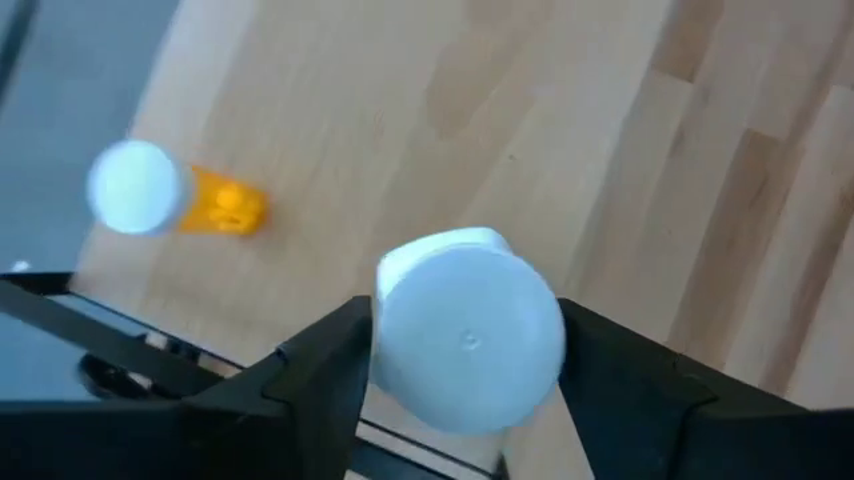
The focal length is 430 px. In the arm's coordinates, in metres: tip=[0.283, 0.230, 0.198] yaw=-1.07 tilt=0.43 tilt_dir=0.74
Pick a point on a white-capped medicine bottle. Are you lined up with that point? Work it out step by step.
White-capped medicine bottle: at (466, 332)
Spot straight below the gripper: (469, 319)
Gap right in the picture ≈ 0.000 m
Gap up in the picture ≈ 0.000 m
Picture right, in the arm's axes = (cos(yaw), sin(yaw)) = (cos(-1.07), sin(-1.07)) = (0.480, -0.877)
Picture up, in the arm's axes = (-sin(yaw), cos(yaw)) = (0.877, 0.480)
Move = gap right * picture right + gap up * picture up = 0.000 * (0.480, -0.877) + 0.000 * (0.877, 0.480) = (0.000, 0.000) m
Target = tip + move = (0.283, 0.230) + (0.000, 0.000) = (0.283, 0.230) m
Distance to move = sqrt(0.000^2 + 0.000^2) = 0.000 m
Lined up (within 0.02 m)? 0.000 < 0.02, so yes
